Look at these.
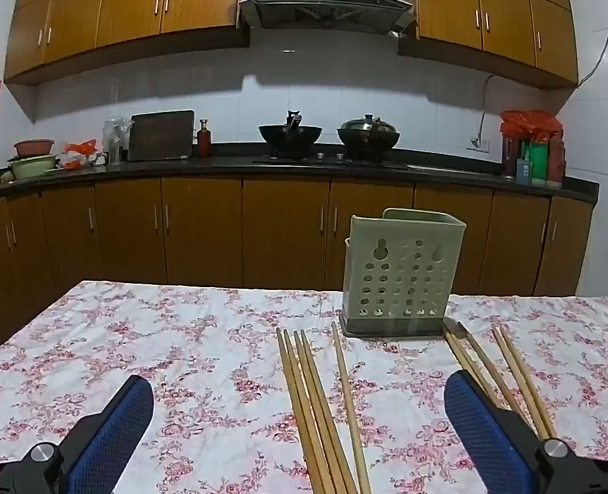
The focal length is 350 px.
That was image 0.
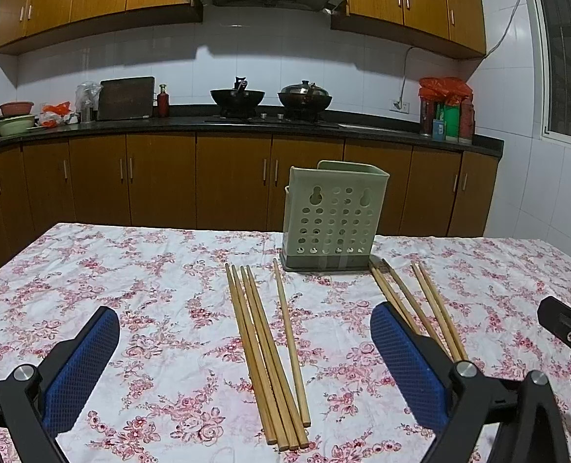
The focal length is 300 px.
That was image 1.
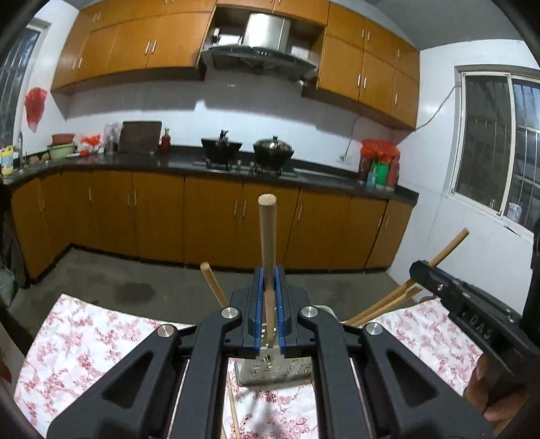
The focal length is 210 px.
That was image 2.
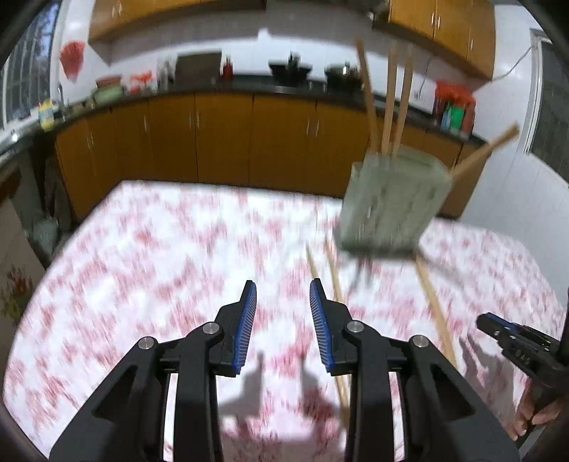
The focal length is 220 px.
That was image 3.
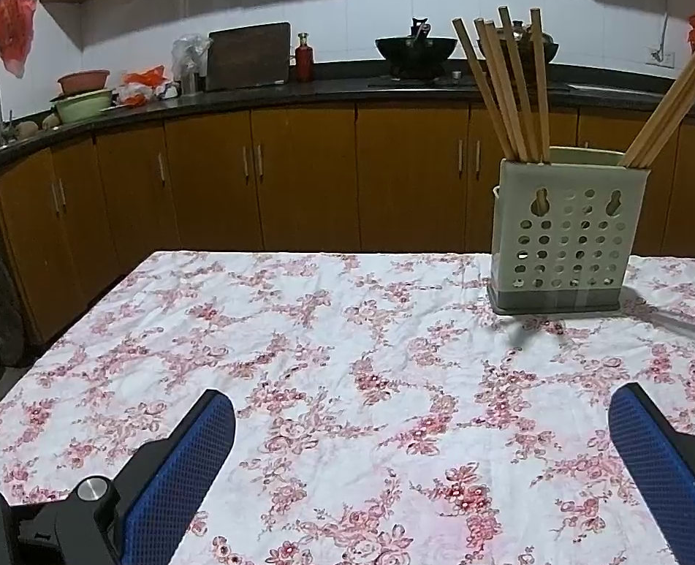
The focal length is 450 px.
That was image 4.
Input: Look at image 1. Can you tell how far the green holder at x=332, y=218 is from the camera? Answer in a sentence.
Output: The distance from the camera to the green holder at x=332, y=218 is 0.40 meters.
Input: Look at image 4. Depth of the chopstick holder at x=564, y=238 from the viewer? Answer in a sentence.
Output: The distance between the lens and the chopstick holder at x=564, y=238 is 0.36 meters.
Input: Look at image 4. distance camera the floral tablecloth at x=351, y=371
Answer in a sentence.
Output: By my estimate, the floral tablecloth at x=351, y=371 is 0.35 meters from the camera.
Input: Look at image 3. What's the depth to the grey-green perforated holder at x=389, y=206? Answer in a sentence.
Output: From where the picture was taken, the grey-green perforated holder at x=389, y=206 is about 0.25 meters away.
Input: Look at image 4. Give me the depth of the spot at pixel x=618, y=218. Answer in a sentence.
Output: The range from the camera to the spot at pixel x=618, y=218 is 0.34 meters.
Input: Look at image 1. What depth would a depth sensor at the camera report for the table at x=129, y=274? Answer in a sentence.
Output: The estimated depth of the table at x=129, y=274 from the camera is 0.37 meters.
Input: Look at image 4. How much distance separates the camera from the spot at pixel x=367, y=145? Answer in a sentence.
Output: The camera depth at the spot at pixel x=367, y=145 is 1.51 meters.
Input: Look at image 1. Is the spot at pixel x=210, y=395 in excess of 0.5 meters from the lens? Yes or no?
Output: No
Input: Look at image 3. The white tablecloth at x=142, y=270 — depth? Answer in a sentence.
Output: The image puts the white tablecloth at x=142, y=270 at a depth of 0.23 meters.
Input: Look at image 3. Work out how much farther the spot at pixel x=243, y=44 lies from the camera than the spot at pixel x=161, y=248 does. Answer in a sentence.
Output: Behind the spot at pixel x=161, y=248, at a greater camera distance, sits the spot at pixel x=243, y=44, by 1.04 meters.
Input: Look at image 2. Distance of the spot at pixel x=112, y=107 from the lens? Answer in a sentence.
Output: The distance from the camera to the spot at pixel x=112, y=107 is 1.38 meters.
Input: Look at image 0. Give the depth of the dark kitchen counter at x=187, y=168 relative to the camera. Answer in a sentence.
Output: The distance between the camera and the dark kitchen counter at x=187, y=168 comes out to 1.51 meters.
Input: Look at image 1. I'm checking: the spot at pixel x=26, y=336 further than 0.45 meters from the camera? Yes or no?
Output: No
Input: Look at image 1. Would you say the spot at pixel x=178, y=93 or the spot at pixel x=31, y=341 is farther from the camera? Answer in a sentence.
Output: Looking at the spot at pixel x=178, y=93 and the spot at pixel x=31, y=341, the one further back is the spot at pixel x=178, y=93.
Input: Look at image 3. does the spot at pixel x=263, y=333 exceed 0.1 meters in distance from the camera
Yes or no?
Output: Yes
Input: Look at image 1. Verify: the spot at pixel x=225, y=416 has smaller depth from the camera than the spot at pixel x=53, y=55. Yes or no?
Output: Yes
